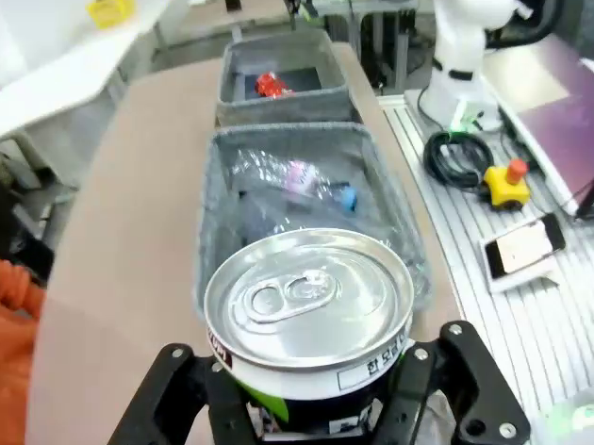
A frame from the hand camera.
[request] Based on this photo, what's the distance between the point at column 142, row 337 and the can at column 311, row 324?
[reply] Around 14.8 in.
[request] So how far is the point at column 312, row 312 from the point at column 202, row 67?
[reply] The distance is about 34.1 in.
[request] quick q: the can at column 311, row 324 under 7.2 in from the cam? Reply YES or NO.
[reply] YES
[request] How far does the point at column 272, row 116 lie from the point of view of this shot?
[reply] It's about 21.4 in away.
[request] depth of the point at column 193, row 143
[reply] Estimated at 23.8 in.
